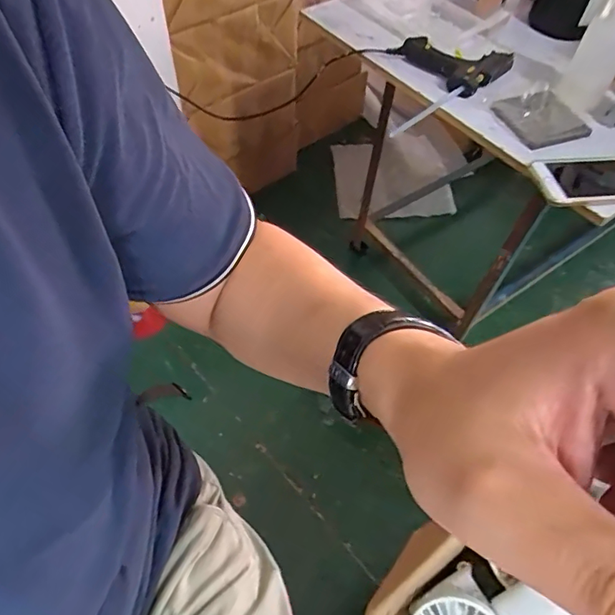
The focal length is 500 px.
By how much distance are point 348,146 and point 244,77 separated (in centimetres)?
49.4

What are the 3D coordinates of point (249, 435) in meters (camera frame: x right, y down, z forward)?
(-0.131, 0.289, 1.133)

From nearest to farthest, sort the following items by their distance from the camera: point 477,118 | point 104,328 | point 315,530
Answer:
1. point 104,328
2. point 477,118
3. point 315,530

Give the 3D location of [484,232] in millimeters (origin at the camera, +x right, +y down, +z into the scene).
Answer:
(546, -229, 1541)

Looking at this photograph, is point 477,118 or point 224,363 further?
point 224,363

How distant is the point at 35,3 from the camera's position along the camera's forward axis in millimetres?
181

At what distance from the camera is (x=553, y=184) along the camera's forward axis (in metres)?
0.617

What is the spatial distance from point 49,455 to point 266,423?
93.6 cm

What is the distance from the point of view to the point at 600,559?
0.352ft

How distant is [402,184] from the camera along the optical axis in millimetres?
1503

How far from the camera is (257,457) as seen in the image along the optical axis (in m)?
1.108

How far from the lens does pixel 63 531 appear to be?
266 mm

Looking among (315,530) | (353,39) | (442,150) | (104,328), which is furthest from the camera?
(442,150)

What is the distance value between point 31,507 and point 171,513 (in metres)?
0.211

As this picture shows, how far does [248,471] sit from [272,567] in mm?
648

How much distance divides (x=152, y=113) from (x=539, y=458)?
8.99 inches

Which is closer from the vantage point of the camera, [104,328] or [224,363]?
[104,328]

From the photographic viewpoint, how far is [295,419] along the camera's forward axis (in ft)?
3.835

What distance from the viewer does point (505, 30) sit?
2.679 feet

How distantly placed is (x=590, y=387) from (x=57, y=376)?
0.706 ft

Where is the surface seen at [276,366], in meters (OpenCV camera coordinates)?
(-0.020, 0.038, 0.319)

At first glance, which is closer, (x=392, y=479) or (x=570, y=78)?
(x=570, y=78)

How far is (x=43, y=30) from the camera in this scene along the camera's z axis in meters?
0.184
